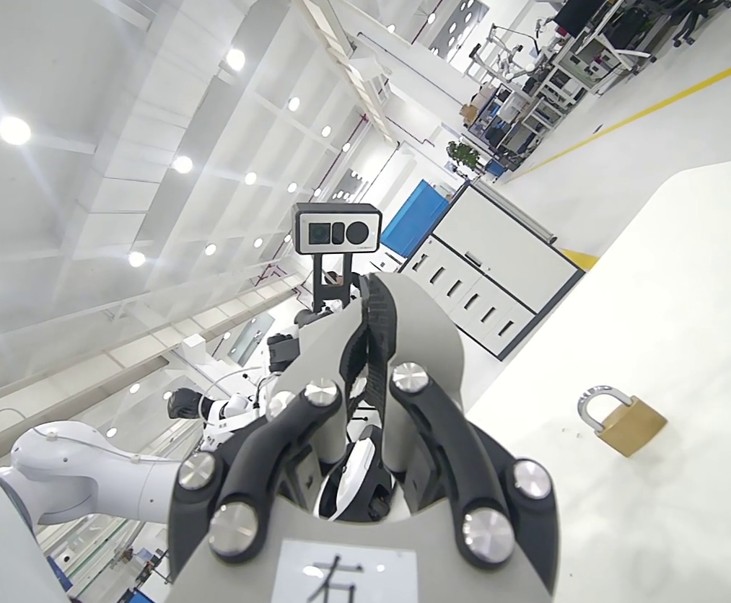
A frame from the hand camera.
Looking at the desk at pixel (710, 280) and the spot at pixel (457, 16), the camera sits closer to the desk at pixel (710, 280).
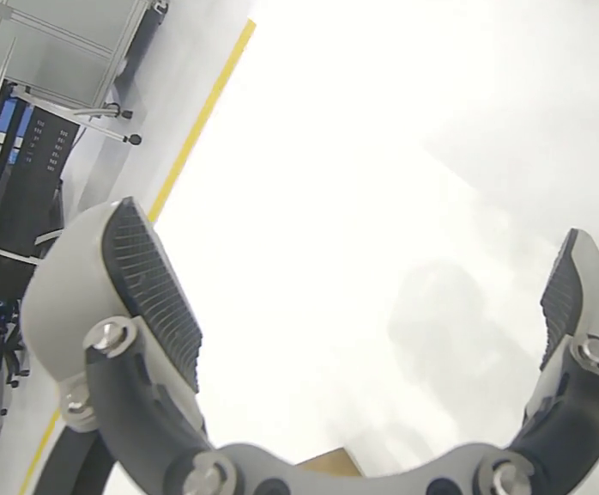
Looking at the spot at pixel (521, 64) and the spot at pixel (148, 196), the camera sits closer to the spot at pixel (521, 64).
